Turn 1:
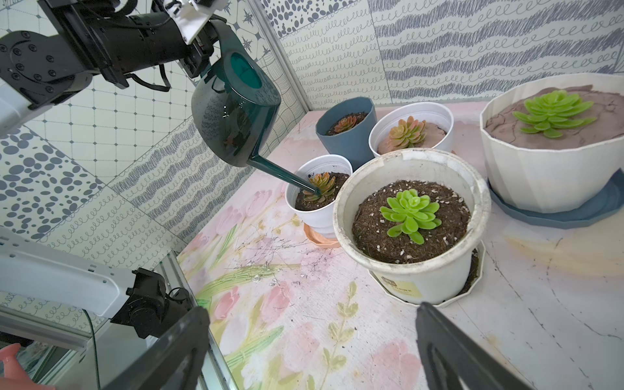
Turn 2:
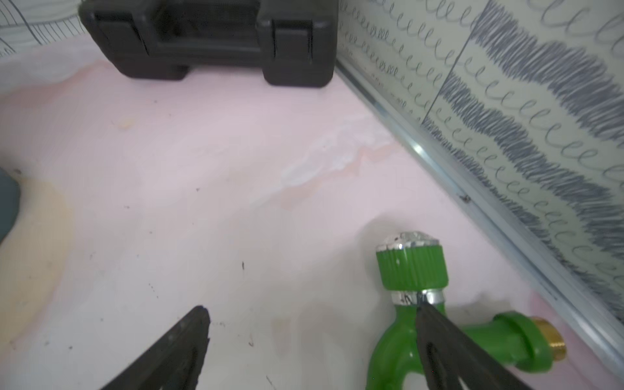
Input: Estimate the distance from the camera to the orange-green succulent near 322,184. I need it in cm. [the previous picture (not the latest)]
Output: 39.3
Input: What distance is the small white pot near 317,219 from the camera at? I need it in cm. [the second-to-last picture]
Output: 36.3
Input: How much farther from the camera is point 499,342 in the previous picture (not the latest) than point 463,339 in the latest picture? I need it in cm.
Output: 17.7
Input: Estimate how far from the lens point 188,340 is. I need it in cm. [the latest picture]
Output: 8.2
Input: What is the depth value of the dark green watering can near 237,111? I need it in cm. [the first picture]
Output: 33.7
